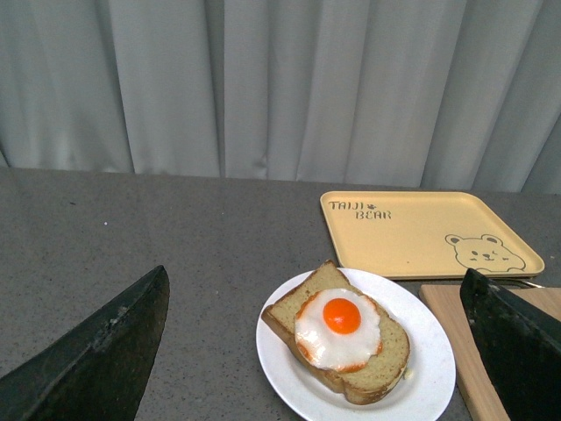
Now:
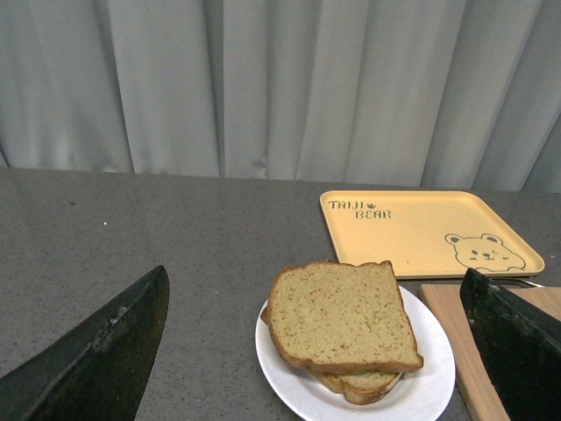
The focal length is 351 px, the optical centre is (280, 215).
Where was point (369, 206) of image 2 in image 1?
[369, 207]
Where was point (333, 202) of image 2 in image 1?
[333, 202]
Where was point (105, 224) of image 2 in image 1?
[106, 224]
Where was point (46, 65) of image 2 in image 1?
[46, 65]
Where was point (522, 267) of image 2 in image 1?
[522, 268]
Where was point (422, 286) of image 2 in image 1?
[423, 286]
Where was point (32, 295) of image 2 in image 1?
[33, 294]
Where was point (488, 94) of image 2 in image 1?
[488, 95]
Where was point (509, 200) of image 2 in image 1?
[509, 201]
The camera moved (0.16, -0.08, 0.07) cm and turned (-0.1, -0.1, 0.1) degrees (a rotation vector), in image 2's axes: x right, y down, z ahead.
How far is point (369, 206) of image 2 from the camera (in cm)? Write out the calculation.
Same point in image 1: (369, 207)
Lens distortion: small
Without the rotation = (369, 207) rotated by (0.1, 0.1, -0.1) degrees = (370, 206)
Shift in x = 370 − 369 = 1 px, too small to triangulate
Estimated depth ≈ 65.3 cm
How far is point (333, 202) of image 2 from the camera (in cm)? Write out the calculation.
Same point in image 1: (333, 202)
Lens distortion: small
Without the rotation = (333, 202) rotated by (0.1, 0.1, -0.1) degrees = (334, 201)
Shift in x = 334 − 333 = 1 px, too small to triangulate
Estimated depth ≈ 65.9 cm
